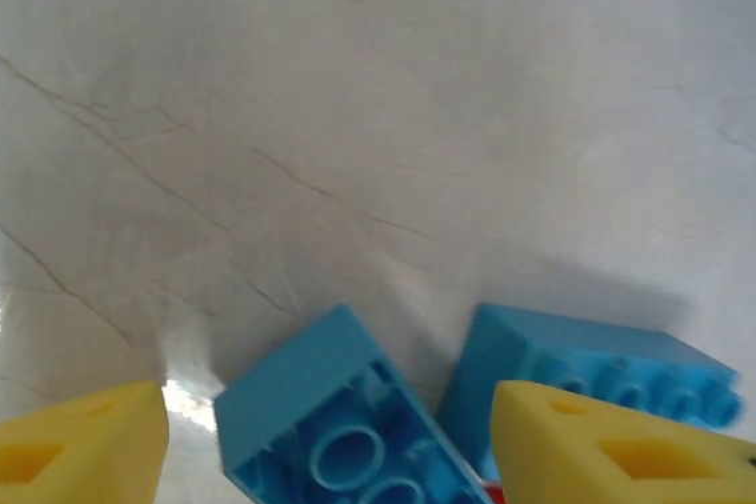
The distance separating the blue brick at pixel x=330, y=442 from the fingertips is 0.5 centimeters.
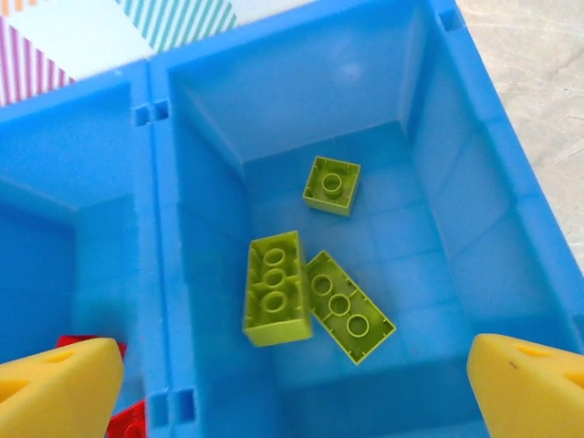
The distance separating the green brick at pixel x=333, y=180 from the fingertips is 16.6 centimeters.
